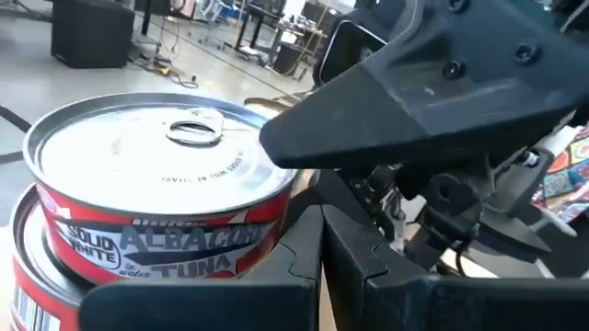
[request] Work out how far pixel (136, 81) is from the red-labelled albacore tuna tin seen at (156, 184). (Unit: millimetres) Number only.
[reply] 3221
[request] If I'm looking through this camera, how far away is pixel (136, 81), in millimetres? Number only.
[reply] 2822
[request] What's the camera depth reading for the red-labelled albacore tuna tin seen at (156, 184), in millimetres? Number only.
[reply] 86
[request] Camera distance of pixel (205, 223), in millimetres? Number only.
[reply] 81
